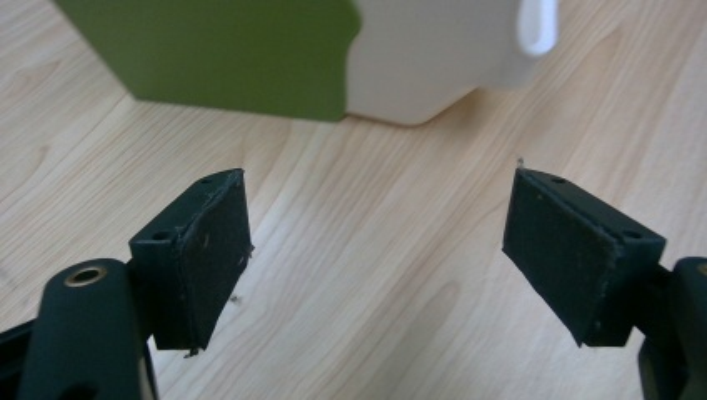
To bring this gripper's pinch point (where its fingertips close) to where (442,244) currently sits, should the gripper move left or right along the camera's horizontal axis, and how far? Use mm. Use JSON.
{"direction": "right", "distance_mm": 30}

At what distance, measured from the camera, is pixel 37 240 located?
0.596ft

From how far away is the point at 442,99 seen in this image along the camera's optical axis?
173 millimetres

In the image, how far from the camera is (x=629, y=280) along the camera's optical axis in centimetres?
7.0

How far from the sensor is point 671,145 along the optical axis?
180 millimetres

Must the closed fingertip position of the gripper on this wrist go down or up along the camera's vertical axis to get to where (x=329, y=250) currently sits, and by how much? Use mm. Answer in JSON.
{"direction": "down", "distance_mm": 21}

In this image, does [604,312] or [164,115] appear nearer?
[604,312]

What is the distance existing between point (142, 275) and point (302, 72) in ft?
0.435

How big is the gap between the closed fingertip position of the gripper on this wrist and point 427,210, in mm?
66

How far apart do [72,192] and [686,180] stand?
311 mm

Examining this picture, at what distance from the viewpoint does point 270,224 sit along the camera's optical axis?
0.176 metres

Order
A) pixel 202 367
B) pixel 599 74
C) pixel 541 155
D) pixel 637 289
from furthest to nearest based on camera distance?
1. pixel 599 74
2. pixel 541 155
3. pixel 202 367
4. pixel 637 289

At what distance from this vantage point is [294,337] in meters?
0.150

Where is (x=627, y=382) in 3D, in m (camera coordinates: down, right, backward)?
(0.067, 0.101, -0.133)

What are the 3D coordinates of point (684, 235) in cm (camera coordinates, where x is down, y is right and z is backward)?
(1.6, 14.5, -15.7)

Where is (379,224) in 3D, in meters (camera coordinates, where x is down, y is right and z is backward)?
(0.011, 0.012, -0.171)

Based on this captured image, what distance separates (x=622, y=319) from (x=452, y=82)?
11.8 cm

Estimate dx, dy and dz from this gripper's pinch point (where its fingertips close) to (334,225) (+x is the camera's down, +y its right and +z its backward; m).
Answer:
(0.010, -0.019, -0.061)

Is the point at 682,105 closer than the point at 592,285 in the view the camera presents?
No

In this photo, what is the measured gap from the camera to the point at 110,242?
7.02 inches

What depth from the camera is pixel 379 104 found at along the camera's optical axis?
187 mm

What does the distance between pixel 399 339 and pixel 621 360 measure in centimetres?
8.4

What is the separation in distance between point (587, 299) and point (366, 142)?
137 mm

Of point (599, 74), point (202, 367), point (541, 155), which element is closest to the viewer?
point (202, 367)

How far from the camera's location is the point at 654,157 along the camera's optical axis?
17.7 cm

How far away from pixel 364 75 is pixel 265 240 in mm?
91

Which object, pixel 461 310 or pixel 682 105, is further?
pixel 682 105
